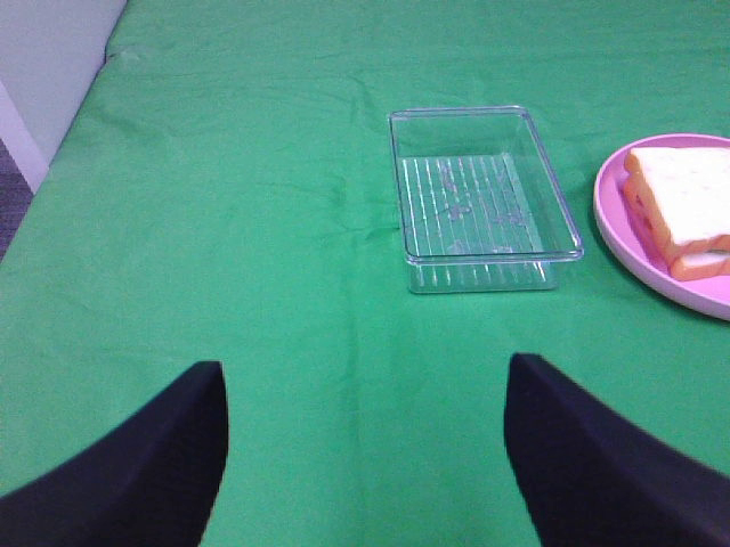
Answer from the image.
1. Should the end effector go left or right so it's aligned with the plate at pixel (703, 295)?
right
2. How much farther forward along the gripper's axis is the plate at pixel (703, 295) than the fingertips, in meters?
0.269
